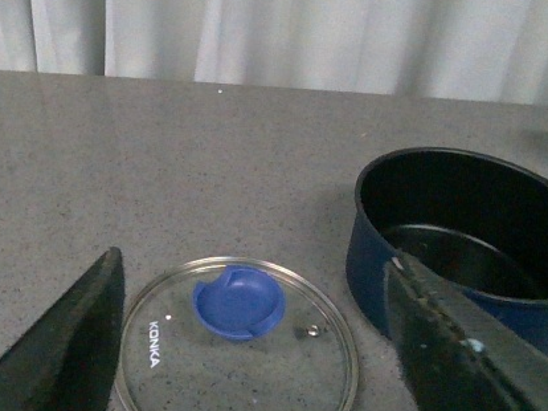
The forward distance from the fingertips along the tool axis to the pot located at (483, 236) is 28.0 centimeters.
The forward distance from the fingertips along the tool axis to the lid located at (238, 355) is 16.7 centimeters.
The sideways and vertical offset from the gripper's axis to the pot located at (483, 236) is 23.3 centimeters right and 21.6 centimeters down.
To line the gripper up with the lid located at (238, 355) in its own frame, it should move 1.6 centimeters right and 22.8 centimeters down.
